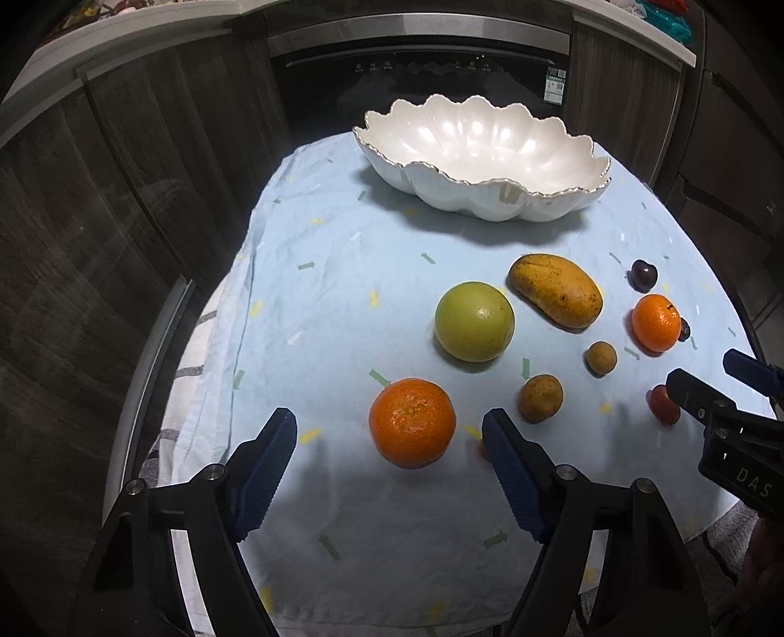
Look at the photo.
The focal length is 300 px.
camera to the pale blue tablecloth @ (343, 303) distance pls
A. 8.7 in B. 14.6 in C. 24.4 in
A. 8.7 in

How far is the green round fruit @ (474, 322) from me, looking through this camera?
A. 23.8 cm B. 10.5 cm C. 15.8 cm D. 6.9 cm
C. 15.8 cm

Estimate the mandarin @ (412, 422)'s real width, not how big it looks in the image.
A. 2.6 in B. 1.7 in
B. 1.7 in

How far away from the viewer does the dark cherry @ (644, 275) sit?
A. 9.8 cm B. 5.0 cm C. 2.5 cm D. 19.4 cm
D. 19.4 cm

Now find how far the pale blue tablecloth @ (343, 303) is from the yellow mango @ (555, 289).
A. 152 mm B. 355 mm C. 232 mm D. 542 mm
A. 152 mm

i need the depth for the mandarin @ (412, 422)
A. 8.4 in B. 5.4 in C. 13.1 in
B. 5.4 in

